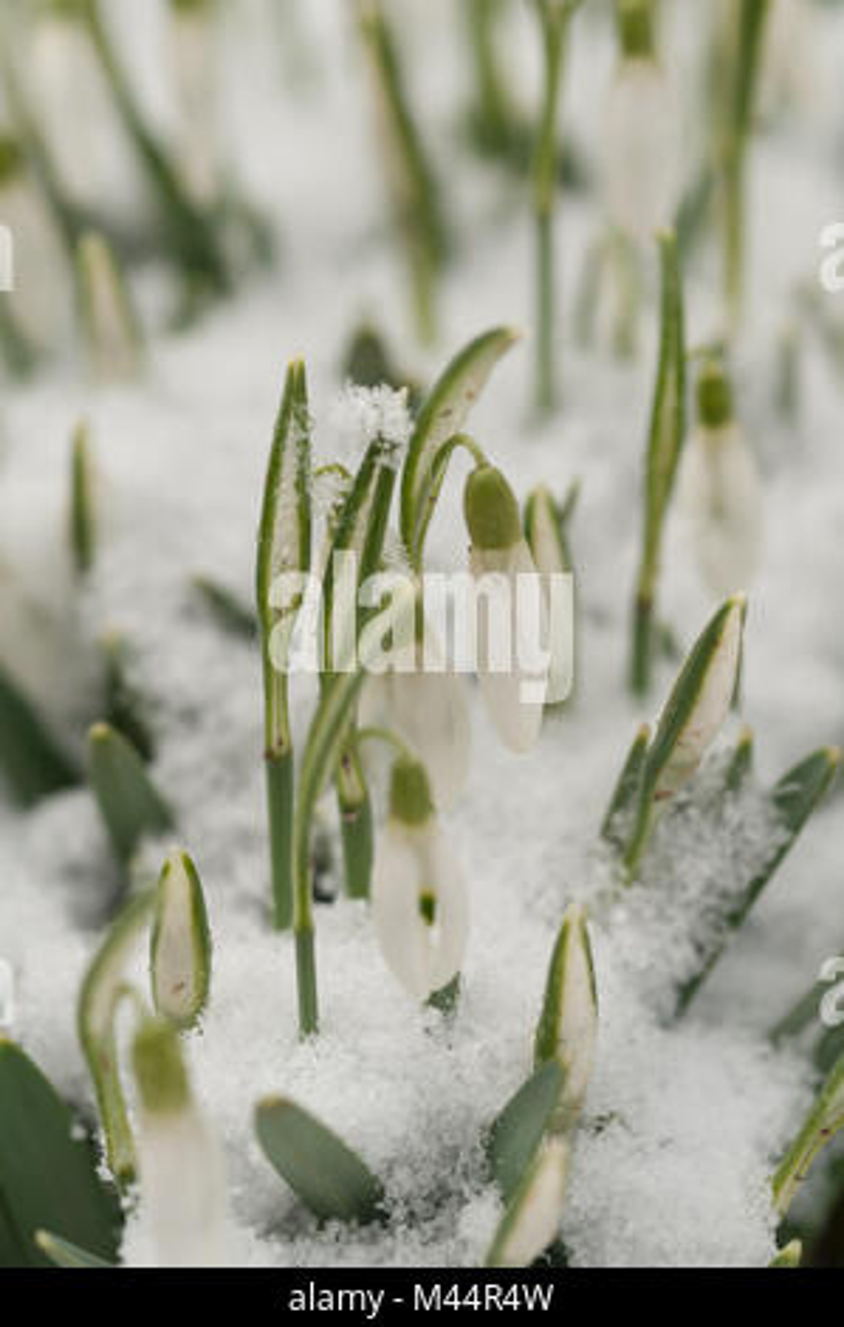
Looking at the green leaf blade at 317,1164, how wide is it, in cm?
0.6 cm
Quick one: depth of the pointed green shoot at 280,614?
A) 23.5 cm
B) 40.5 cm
A
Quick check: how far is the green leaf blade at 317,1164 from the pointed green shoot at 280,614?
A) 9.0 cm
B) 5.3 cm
B
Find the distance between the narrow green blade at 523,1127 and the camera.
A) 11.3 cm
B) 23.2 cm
B
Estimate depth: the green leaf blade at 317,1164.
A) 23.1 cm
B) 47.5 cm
A
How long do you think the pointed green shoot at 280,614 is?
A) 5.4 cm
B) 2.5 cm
A
